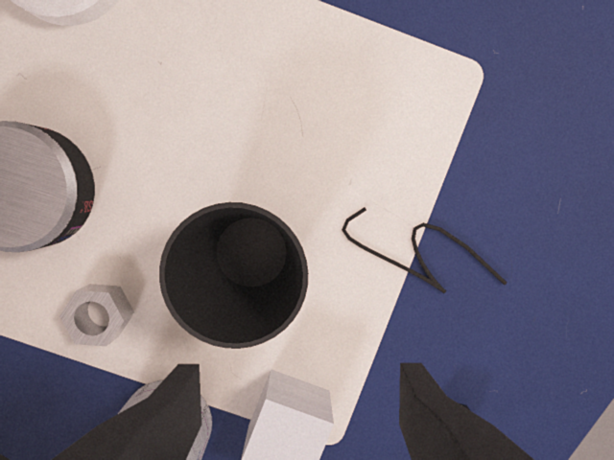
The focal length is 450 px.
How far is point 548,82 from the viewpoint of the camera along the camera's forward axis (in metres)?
0.318

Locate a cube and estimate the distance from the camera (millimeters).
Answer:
(289, 421), 292 millimeters

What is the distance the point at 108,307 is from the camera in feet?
1.018

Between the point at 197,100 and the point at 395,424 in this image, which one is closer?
the point at 197,100

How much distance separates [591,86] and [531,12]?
0.068 metres

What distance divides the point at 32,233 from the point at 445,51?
0.996 ft

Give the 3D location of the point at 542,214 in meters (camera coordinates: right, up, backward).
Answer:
(0.172, 0.012, -0.328)

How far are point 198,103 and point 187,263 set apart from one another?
119mm

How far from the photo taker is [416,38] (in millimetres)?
313

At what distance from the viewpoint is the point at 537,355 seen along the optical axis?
0.339 m

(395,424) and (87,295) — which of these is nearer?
(87,295)

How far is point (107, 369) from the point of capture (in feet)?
1.102

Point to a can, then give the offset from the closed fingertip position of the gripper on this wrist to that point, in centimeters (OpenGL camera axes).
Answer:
(41, 187), offset (-16.7, 8.5, -12.8)

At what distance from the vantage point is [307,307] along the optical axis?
0.333 metres

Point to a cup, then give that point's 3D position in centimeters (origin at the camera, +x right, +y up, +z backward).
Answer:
(233, 275), at (-5.3, -3.3, -32.5)

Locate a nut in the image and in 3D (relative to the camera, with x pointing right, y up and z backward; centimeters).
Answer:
(83, 322), at (-16.0, -6.6, -32.2)

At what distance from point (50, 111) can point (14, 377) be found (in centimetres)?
19.9

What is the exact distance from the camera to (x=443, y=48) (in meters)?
0.315

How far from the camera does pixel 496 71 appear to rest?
31.7cm

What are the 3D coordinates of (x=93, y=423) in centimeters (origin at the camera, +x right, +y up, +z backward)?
(-16.2, -14.7, -34.1)
